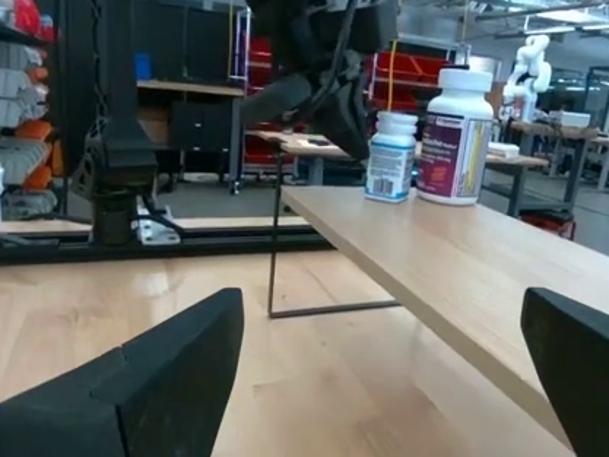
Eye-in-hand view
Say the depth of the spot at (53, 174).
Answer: Roughly 327.3 centimetres.
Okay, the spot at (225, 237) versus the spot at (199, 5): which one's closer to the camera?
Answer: The spot at (225, 237) is in front.
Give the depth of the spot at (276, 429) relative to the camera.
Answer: It's about 35.2 centimetres away.
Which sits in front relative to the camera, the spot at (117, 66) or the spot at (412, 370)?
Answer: It's the spot at (412, 370).
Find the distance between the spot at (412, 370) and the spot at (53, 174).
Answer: I get 338.7 centimetres.
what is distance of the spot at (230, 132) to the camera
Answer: Looks like 367.6 centimetres.
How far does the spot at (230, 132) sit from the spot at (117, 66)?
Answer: Just about 316.1 centimetres.
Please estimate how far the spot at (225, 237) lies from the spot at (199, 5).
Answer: approx 357.2 centimetres
